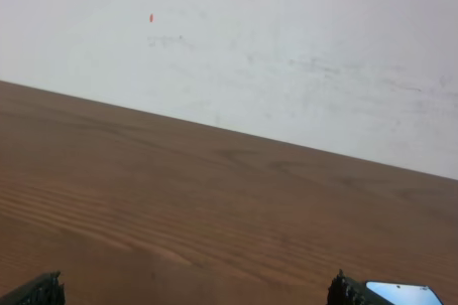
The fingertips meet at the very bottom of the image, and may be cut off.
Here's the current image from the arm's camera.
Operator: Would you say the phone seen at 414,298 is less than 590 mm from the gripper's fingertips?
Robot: Yes
